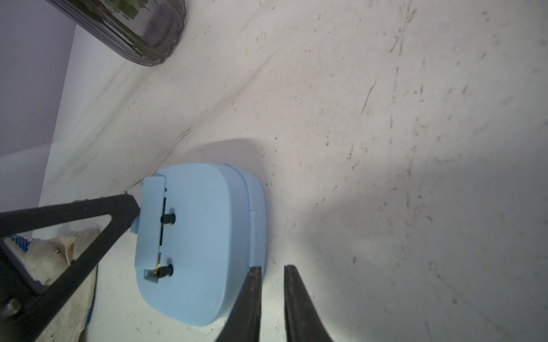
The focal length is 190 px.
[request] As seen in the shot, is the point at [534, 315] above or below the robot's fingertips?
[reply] The point at [534, 315] appears below the robot's fingertips in the shot.
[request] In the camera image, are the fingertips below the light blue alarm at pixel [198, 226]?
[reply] Yes.
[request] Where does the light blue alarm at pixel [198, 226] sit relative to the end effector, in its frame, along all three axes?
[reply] 0.043 m to the left, 0.008 m up and 0.024 m forward in the hand's frame.
